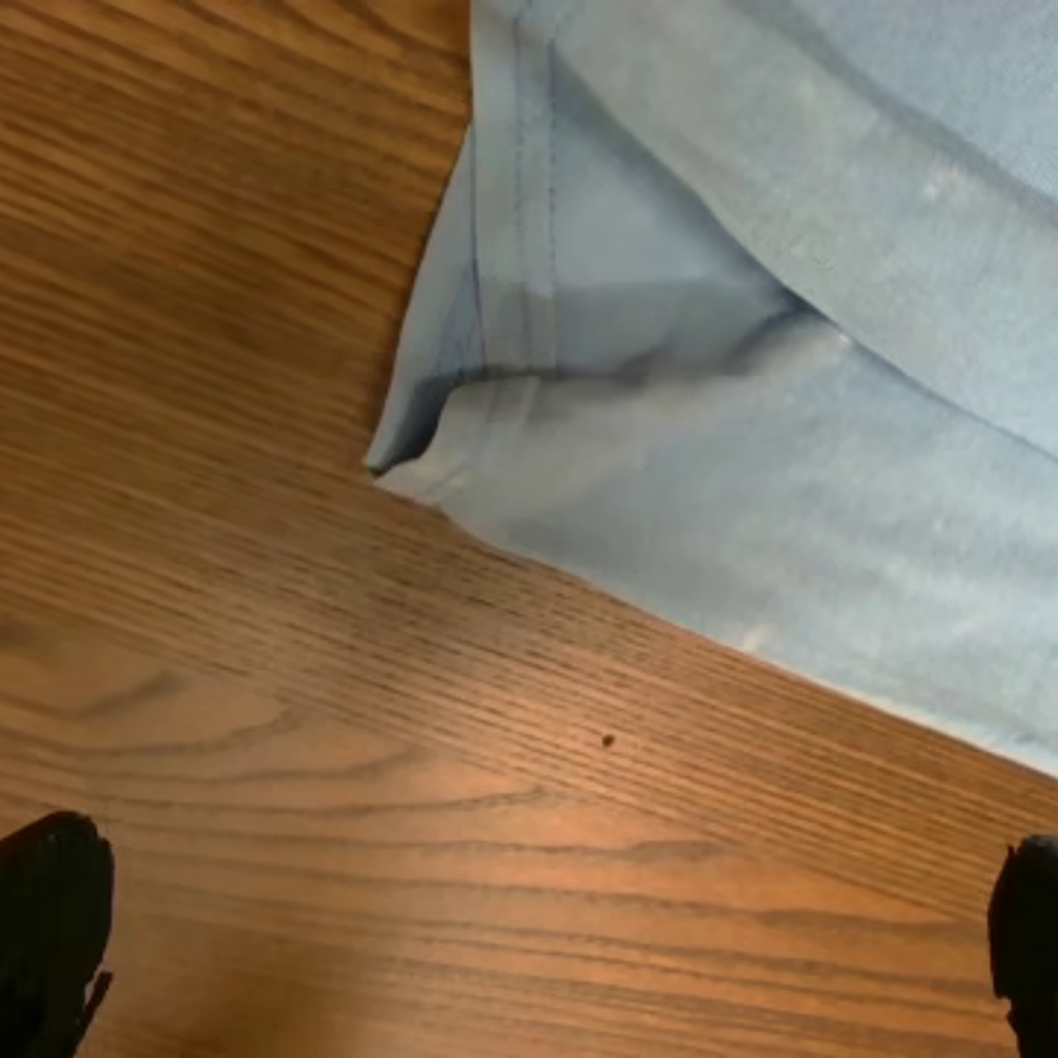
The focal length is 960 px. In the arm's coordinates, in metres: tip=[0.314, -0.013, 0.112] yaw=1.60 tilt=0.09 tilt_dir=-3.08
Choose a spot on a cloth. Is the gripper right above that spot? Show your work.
Cloth: at (950, 333)
Where the gripper would land: (556, 499)
Offset right in the picture ≈ 0.078 m
Offset up in the picture ≈ 0.035 m
Picture right, in the arm's axes = (cos(yaw), sin(yaw)) = (cos(1.60), sin(1.60)) = (-0.029, 1.000)
Picture up, in the arm's axes = (-sin(yaw), cos(yaw)) = (-1.000, -0.029)
Move = offset right * picture right + offset up * picture up = 0.078 * (-0.029, 1.000) + 0.035 * (-1.000, -0.029) = (-0.037, 0.077) m
Goal = tip + move = (0.314, -0.013) + (-0.037, 0.077) = (0.277, 0.064) m
Distance to move = sqrt((-0.037)^2 + 0.077^2) = 0.085 m
Lined up (within 0.02 m)? 0.085 >= 0.02, so no
